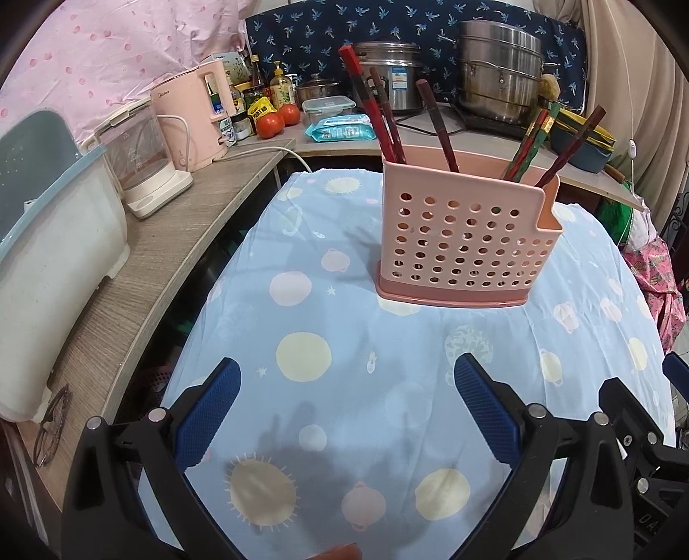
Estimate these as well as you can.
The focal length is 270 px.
estimated 3D distance, the rice cooker seen at x=390, y=73 to the lidded box seen at x=330, y=108:
8.8 inches
the rice cooker seen at x=390, y=73 distance from viewpoint:
23.7 inches
measured depth of the wooden counter seen at x=142, y=276:
10.8 inches
the lidded box seen at x=330, y=108 depth (from camera):
24.4 inches
line length the pink holder seen at x=465, y=241 to the tablecloth seen at x=302, y=328:
6.9 inches
relative depth the pink kettle seen at x=194, y=116 wrt the pink holder seen at x=465, y=241:
8.5 inches
camera-to-tablecloth seen at x=302, y=328 distance:
10.3 inches
estimated depth of the point at x=280, y=202:
16.5 inches
